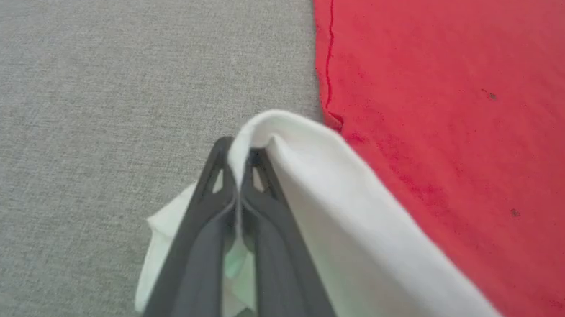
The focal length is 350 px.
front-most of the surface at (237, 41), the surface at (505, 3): the surface at (237, 41)
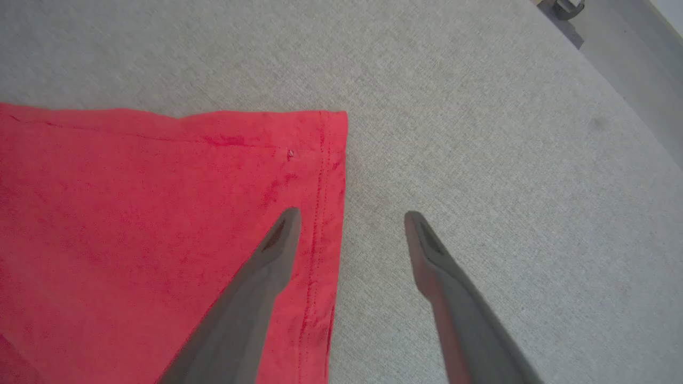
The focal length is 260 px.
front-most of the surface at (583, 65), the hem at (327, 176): the hem at (327, 176)
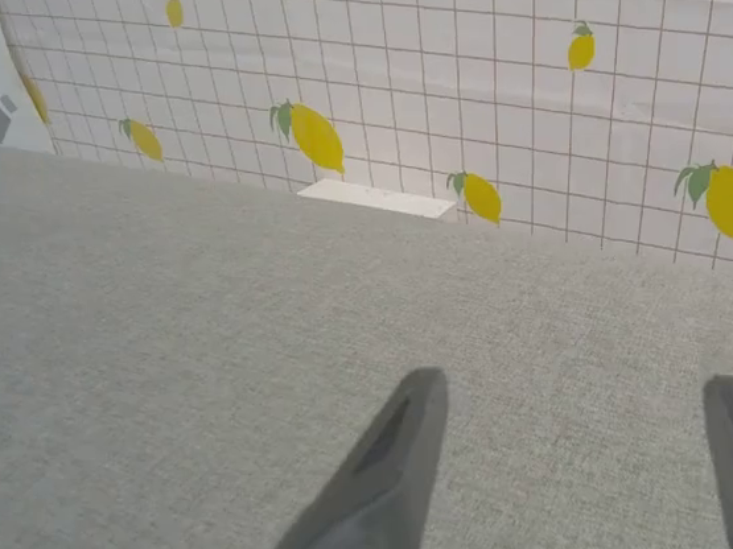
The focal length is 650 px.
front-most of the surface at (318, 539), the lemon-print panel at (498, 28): the surface at (318, 539)
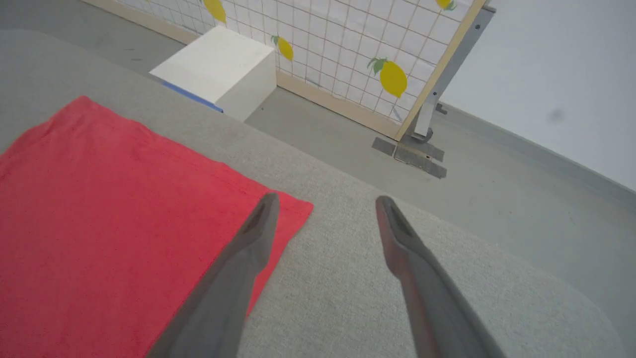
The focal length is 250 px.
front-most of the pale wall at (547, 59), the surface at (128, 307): the surface at (128, 307)
